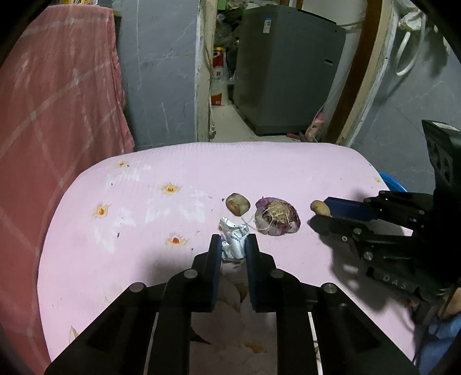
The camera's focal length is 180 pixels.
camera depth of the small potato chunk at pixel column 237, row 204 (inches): 5.9
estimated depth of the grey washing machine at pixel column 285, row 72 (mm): 759
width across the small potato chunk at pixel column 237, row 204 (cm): 2.1
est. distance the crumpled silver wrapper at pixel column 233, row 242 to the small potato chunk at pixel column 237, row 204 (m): 0.041
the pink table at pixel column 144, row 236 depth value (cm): 12.3
